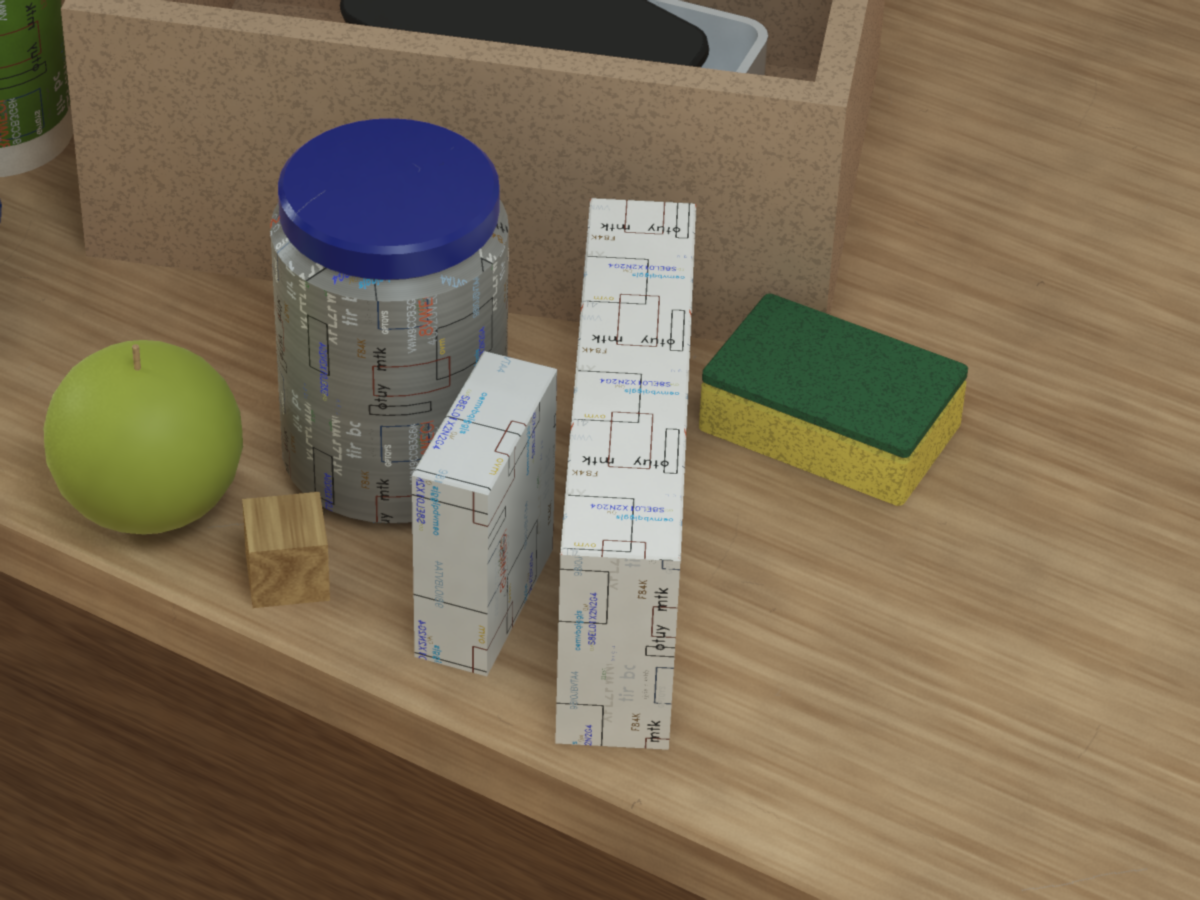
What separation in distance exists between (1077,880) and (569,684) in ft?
0.596

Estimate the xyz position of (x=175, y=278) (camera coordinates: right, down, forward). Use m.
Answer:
(-0.170, -0.069, 1.289)

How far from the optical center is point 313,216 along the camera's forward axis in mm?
1109

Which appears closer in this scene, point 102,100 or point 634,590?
point 634,590

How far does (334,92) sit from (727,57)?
213 mm

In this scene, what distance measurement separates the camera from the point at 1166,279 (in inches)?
51.44

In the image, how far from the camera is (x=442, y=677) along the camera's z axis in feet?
3.705

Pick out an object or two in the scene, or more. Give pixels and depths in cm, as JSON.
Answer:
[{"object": "jar", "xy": [381, 303], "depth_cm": 110.8}, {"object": "sponge", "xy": [833, 398], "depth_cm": 119.9}]

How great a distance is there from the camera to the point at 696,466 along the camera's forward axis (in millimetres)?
1215

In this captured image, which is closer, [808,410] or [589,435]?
[589,435]

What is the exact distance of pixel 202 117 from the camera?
1241 millimetres

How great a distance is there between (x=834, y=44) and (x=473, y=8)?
168 millimetres

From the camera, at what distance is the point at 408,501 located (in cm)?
117.2

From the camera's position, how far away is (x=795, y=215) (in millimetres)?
1222

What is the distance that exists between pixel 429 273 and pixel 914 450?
0.203m

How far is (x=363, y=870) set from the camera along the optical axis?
1.852 metres

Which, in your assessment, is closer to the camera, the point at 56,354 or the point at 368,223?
the point at 368,223

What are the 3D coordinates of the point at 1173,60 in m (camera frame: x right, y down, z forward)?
(0.254, -0.172, 1.422)
